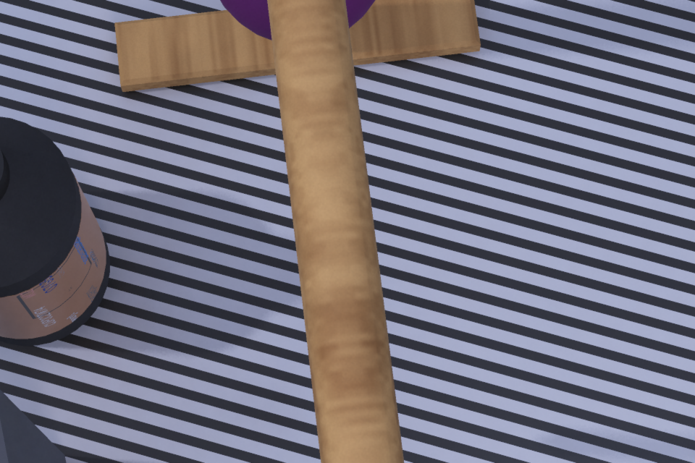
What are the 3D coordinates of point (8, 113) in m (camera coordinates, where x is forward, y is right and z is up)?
(0.880, -0.151, 0.052)

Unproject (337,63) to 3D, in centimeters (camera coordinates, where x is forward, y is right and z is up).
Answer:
(53.2, -0.3, 4.5)

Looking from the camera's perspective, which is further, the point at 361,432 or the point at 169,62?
the point at 169,62

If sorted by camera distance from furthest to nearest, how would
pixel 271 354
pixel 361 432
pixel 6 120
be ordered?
pixel 271 354
pixel 6 120
pixel 361 432

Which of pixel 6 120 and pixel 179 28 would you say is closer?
pixel 6 120

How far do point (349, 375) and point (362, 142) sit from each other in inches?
2.59

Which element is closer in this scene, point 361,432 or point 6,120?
point 361,432

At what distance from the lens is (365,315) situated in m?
0.514

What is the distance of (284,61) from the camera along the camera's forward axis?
1.753 feet

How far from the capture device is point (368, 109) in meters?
0.880

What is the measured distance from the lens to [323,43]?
53.2 cm

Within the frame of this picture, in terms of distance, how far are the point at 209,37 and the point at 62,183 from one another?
0.147 meters

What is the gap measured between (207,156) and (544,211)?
0.150m

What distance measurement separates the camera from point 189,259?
86.3 centimetres

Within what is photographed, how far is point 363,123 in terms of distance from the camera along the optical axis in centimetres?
87.8

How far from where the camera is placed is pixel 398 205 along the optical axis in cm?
86.8

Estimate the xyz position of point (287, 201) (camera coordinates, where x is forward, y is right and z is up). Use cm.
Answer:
(86.9, -2.6, 1.3)

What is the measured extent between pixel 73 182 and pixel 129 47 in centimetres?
13.1

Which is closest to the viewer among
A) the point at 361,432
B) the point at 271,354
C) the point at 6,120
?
the point at 361,432

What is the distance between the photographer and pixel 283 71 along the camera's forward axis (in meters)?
0.535

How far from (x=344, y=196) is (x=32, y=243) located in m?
0.252

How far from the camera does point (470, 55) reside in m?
0.886

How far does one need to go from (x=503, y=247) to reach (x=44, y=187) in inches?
8.58
